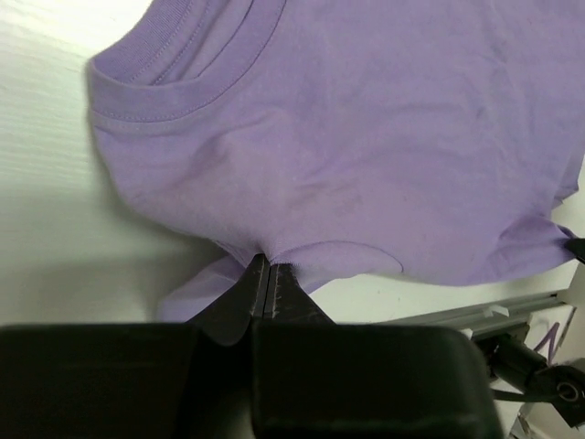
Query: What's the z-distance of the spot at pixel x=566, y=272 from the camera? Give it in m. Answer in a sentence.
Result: In camera coordinates, the spot at pixel x=566, y=272 has a depth of 0.649 metres.
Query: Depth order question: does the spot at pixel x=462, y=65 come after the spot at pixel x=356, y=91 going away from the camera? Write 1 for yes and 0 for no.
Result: 1
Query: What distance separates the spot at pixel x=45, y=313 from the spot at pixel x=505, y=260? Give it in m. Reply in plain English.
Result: Straight-line distance, the spot at pixel x=45, y=313 to the spot at pixel x=505, y=260: 0.442 metres.
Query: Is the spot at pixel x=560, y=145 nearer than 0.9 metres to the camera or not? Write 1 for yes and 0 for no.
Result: 1
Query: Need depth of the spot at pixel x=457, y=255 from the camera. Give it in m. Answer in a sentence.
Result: The camera is separated from the spot at pixel x=457, y=255 by 0.368 metres.
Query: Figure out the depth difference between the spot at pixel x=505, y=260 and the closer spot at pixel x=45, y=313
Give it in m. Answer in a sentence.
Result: Behind the spot at pixel x=45, y=313, at a greater camera distance, sits the spot at pixel x=505, y=260, by 0.212 metres.
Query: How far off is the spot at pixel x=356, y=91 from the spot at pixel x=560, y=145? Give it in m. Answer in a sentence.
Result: The actual distance between the spot at pixel x=560, y=145 and the spot at pixel x=356, y=91 is close to 0.342 metres.
